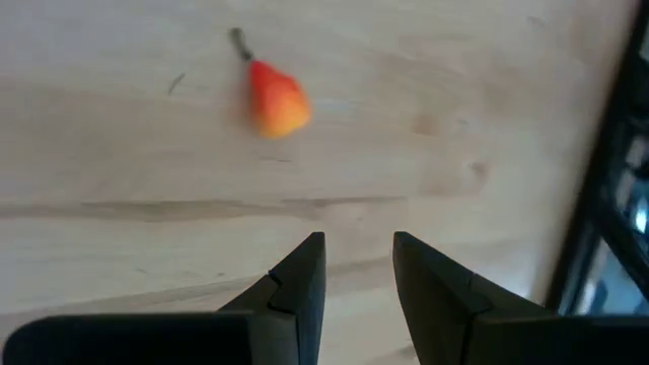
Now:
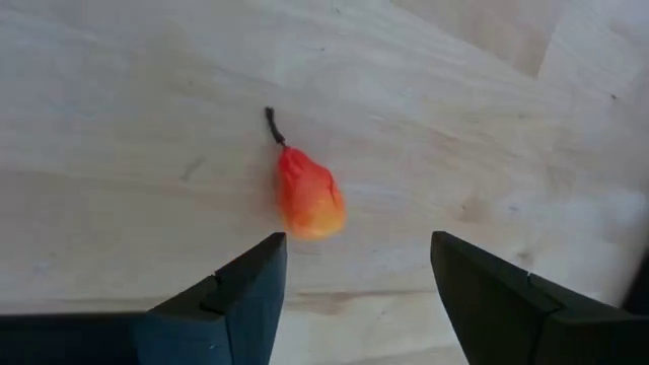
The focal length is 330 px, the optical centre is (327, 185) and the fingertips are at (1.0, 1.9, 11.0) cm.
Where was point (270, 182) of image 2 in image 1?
[244, 95]
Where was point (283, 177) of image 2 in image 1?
[255, 87]
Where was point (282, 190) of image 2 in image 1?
[255, 97]
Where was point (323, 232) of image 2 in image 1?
[290, 127]
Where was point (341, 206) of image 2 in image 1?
[304, 103]
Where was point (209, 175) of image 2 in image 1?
[189, 90]
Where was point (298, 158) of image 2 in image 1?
[266, 69]
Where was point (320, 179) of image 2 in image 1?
[286, 84]
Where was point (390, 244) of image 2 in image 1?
[358, 154]
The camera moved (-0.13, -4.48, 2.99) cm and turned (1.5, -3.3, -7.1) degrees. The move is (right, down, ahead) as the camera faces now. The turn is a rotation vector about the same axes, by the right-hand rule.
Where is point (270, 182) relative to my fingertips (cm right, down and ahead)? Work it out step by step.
In image 1: (244, 95)
Lens distortion: small
Corrected for the turn = (244, 95) rotated by (-1.5, 3.3, 7.1) degrees = (275, 97)
Disparity in y = 97 - 182 = -85 px
Pixels from centre = 97 - 185 = -88 px
Depth = (focal length * move down - pixels from centre * move ahead) / disparity = (330 * (-4.48) - (-88) * 2.99) / (-85) = (-1478.4 - (-263.12)) / (-85) = -1215.28 / (-85) = 14.3 cm
Right of the camera = (x - centre x) * depth / focal length = (270 - 327) * 14.3 / 330 = -2.5 cm
Down from the camera = (y - centre y) * depth / focal length = (182 - 185) * 14.3 / 330 = -0.1 cm
Offset = (right, down, depth) - fingertips = (-2.5, -0.1, 14.3) - (1.0, 1.9, 11.0) = (-3.5, -2.0, 3.3) cm
Between the fingers? no
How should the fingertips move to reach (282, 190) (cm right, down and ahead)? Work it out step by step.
In image 1: (255, 97)
Lens distortion: small
Corrected for the turn = (255, 97) rotated by (-1.5, 3.3, 7.1) degrees = (286, 100)
Disparity in y = 100 - 190 = -90 px
Pixels from centre = 100 - 185 = -85 px
Depth = (focal length * move down - pixels from centre * move ahead) / disparity = (330 * (-4.48) - (-85) * 2.99) / (-90) = (-1478.4 - (-254.15)) / (-90) = -1224.25 / (-90) = 13.6 cm
Right of the camera = (x - centre x) * depth / focal length = (282 - 327) * 13.6 / 330 = -1.9 cm
Down from the camera = (y - centre y) * depth / focal length = (190 - 185) * 13.6 / 330 = 0.2 cm
Offset = (right, down, depth) - fingertips = (-1.9, 0.2, 13.6) - (1.0, 1.9, 11.0) = (-2.9, -1.7, 2.6) cm
Between the fingers? no
